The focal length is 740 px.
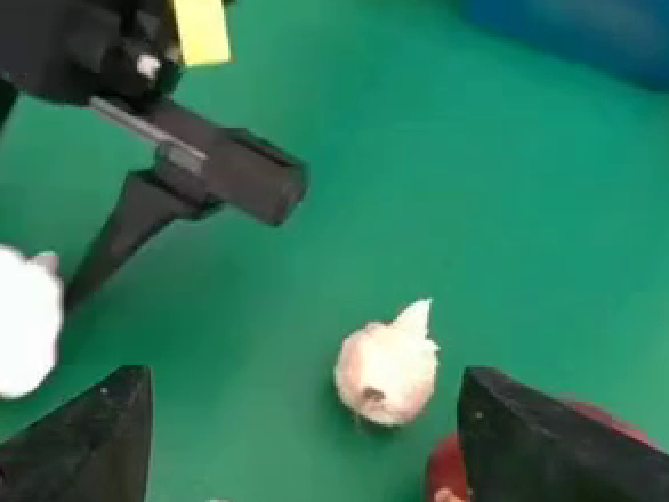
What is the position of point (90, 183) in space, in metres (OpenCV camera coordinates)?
(-0.120, -0.033, 0.351)

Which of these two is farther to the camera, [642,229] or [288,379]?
[642,229]

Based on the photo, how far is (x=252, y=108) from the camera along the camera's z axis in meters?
0.429

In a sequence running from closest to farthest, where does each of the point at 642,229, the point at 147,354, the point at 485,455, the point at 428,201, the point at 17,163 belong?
the point at 485,455, the point at 147,354, the point at 17,163, the point at 428,201, the point at 642,229

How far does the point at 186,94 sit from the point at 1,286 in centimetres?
19.8

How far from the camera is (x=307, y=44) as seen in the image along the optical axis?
491 mm

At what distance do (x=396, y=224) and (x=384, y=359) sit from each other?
0.401 ft

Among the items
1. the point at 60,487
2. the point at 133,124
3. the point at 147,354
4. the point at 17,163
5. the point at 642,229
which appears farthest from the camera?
the point at 642,229

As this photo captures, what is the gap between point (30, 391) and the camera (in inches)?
10.62

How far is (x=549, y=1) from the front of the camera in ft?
1.830

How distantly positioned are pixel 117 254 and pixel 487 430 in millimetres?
198

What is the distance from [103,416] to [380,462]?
0.771 feet

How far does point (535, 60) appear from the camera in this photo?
1.875ft

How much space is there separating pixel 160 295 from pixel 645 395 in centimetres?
23.6

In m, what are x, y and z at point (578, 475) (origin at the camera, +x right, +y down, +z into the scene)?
(0.023, 0.022, 0.075)

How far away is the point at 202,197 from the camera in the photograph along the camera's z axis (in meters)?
0.255

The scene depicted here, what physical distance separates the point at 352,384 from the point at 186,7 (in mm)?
154

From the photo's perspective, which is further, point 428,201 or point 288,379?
point 428,201

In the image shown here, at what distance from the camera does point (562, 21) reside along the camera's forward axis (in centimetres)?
56.6

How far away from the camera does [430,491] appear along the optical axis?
0.265 metres

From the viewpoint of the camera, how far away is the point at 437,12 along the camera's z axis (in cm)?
57.6

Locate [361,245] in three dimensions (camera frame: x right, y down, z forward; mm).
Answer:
(12, -3, 384)
